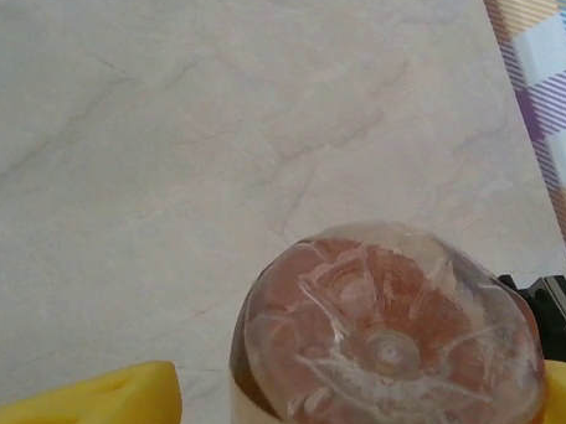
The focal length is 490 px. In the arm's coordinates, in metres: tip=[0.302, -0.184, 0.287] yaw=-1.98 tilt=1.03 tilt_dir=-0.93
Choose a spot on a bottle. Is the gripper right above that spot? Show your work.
Bottle: at (387, 362)
Spot straight below the gripper: (350, 386)
Offset right in the image ~ -0.007 m (as if seen from straight overhead; perspective puts the point's pixel right of the landing spot)
Offset up in the image ~ 0.003 m
Image right, in the arm's axes = (cos(yaw), sin(yaw)) = (cos(-1.98), sin(-1.98)) = (-0.398, -0.917)
Image up, in the arm's axes = (-sin(yaw), cos(yaw)) = (0.917, -0.398)
Move = offset right * image right + offset up * image up = -0.007 * (-0.398, -0.917) + 0.003 * (0.917, -0.398) = (0.006, 0.005) m
Goal = tip + move = (0.302, -0.184) + (0.006, 0.005) = (0.308, -0.179) m
Distance to move = sqrt(0.006**2 + 0.005**2) = 0.008 m
Lined up (within 0.02 m)? 0.008 < 0.02, so yes
